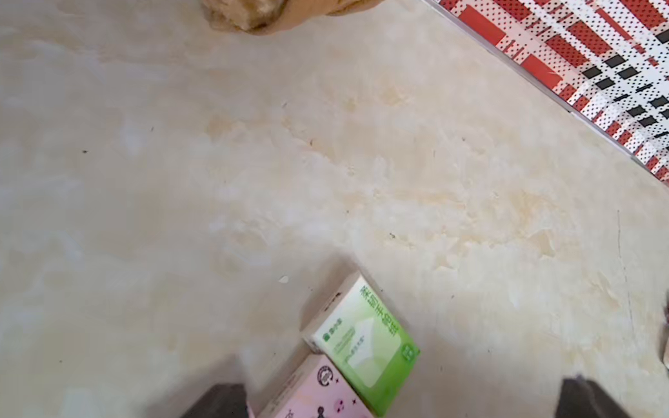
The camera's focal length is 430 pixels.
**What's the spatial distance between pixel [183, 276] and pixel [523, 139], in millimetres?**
about 393 mm

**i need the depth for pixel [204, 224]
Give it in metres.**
about 0.30 m

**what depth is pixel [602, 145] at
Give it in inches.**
about 23 in

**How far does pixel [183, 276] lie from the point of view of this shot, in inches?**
about 12 in

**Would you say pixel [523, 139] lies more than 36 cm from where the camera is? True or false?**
true

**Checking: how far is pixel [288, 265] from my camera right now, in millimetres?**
about 324 mm

